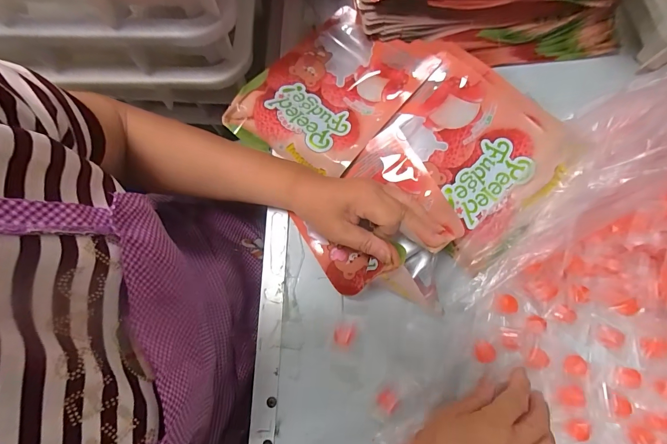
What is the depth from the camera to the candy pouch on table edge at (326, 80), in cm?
38.6
